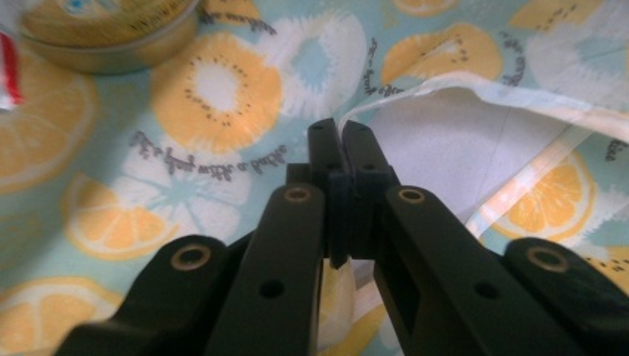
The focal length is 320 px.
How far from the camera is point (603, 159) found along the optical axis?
12.9 centimetres

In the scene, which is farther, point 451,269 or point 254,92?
point 254,92

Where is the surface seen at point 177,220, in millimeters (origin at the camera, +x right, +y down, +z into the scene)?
(-43, 13, 100)

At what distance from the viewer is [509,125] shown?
0.127 metres

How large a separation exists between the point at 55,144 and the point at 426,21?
0.481 feet

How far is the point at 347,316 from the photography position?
9.3 centimetres

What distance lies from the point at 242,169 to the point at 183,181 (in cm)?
1.9

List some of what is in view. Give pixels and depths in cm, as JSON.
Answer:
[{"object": "tin", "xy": [104, 33], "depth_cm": 9.4}]

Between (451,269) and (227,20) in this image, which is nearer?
(451,269)

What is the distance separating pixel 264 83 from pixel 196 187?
0.045 m

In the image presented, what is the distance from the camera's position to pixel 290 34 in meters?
0.126

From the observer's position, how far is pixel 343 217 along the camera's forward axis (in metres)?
0.078

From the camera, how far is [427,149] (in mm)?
122

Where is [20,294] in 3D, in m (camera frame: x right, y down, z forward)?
(-0.079, 0.031, 0.086)

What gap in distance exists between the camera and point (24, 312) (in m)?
0.085

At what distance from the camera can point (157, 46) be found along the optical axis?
0.106 metres

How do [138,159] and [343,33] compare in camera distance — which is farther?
[343,33]

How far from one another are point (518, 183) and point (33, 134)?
170 mm
